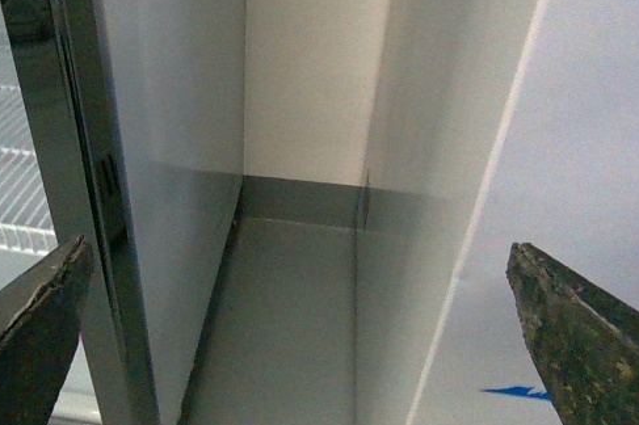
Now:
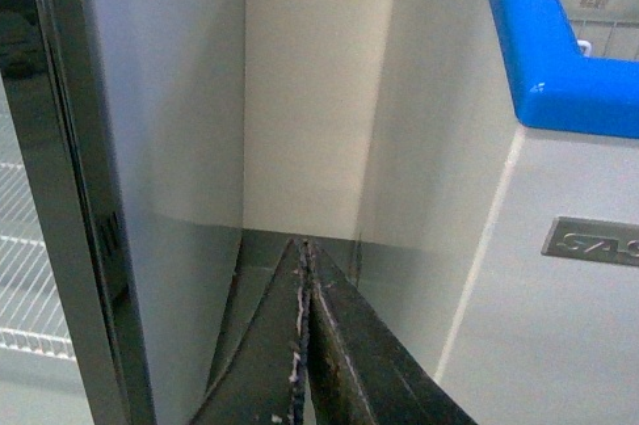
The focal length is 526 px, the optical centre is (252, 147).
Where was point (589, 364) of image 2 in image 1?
hidden
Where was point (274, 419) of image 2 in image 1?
on the gripper
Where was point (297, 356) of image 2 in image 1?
on the gripper
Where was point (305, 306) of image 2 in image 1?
on the gripper
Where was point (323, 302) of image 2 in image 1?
on the gripper
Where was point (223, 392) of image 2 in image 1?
on the gripper
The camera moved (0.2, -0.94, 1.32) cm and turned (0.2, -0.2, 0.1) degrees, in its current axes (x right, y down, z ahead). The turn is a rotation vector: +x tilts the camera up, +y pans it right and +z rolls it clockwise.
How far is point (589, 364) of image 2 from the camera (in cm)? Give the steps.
In image 1: hidden, so can't triangulate
Estimated depth: about 29.1 cm
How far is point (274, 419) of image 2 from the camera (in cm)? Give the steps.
In image 1: it moves with the camera, so can't triangulate
Estimated depth: about 5.9 cm
